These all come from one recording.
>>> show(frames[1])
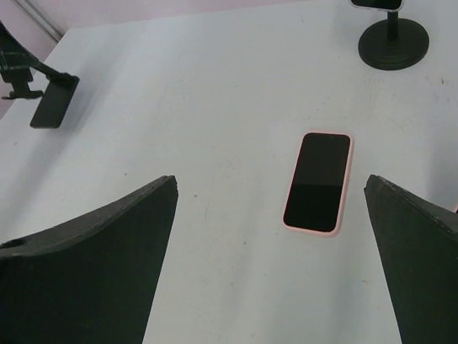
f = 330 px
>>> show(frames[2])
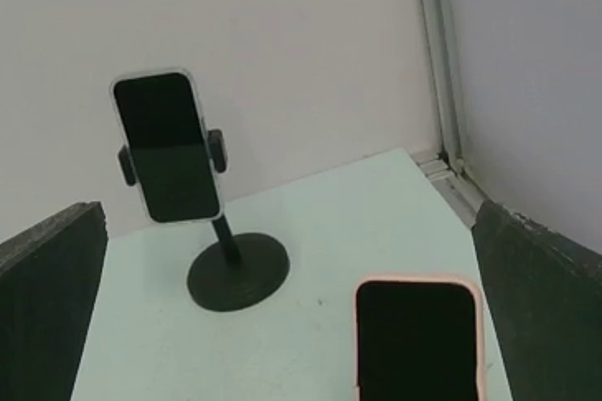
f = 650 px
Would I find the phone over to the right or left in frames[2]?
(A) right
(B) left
(A)
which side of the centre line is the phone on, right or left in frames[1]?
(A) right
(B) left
(A)
